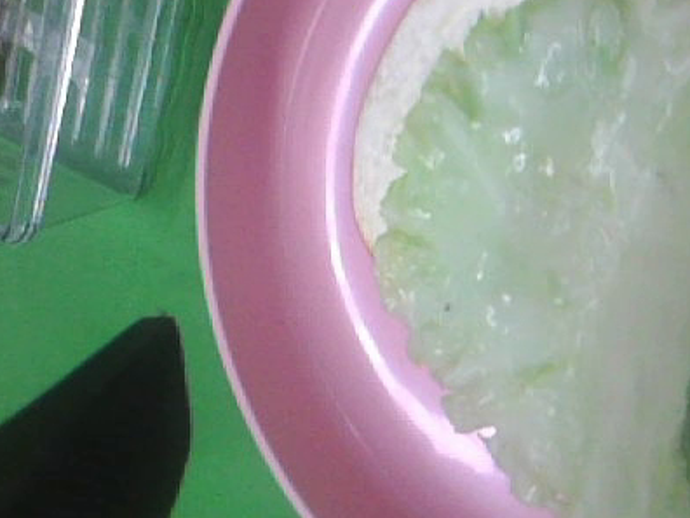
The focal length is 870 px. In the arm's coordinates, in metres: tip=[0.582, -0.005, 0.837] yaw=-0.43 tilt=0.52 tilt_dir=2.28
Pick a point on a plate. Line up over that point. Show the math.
Plate: pixel (281, 103)
Where the gripper would land: (611, 221)
Error right in the image ≈ -0.090 m
Error up in the image ≈ 0.023 m
Image right, in the arm's axes = (cos(yaw), sin(yaw)) = (cos(-0.43), sin(-0.43)) = (0.909, -0.417)
Image up, in the arm's axes = (-sin(yaw), cos(yaw)) = (0.417, 0.909)
Move = error right * image right + error up * image up = -0.090 * (0.909, -0.417) + 0.023 * (0.417, 0.909) = (-0.072, 0.058) m
New position = tip + move = (0.582, -0.005) + (-0.072, 0.058) = (0.510, 0.053) m
Length of the move = sqrt((-0.072)^2 + 0.058^2) = 0.092 m
Lined up before moving (within 0.02 m)? 0.092 >= 0.02, so no
